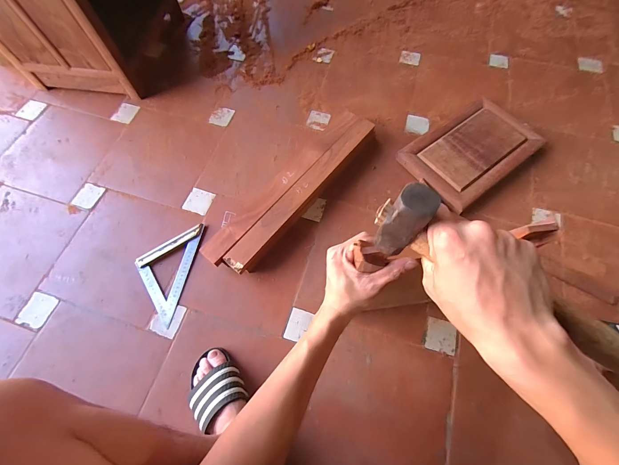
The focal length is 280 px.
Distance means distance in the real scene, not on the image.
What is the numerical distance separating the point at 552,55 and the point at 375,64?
0.63m

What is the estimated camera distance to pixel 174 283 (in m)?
0.67

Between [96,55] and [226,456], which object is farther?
[96,55]

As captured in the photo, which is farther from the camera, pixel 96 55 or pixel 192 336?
pixel 96 55

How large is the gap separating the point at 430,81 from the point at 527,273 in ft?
3.11

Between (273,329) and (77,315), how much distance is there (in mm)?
435

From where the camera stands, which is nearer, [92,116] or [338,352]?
[338,352]

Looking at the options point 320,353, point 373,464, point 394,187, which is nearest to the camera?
point 320,353

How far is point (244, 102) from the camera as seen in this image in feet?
3.08

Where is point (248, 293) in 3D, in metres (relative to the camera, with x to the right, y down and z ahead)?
(-0.143, 0.143, 0.666)

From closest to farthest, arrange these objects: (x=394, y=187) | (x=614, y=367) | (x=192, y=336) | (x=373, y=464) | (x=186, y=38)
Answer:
1. (x=614, y=367)
2. (x=373, y=464)
3. (x=192, y=336)
4. (x=394, y=187)
5. (x=186, y=38)

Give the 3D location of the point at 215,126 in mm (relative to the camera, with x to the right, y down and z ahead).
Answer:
(-294, -331, 883)

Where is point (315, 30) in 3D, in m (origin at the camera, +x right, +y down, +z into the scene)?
(0.024, -0.764, 1.070)

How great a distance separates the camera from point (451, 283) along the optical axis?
23.2 centimetres

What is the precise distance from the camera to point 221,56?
1.02 meters

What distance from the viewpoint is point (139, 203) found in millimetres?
759

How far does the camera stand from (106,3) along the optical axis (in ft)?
2.92

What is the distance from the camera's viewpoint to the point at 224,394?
52.2cm

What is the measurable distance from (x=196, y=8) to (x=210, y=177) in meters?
0.84

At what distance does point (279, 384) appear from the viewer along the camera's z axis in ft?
1.06

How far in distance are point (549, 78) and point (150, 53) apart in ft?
4.54

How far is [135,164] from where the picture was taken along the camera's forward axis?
2.716 feet

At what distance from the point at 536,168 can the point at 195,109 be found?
1.06 metres
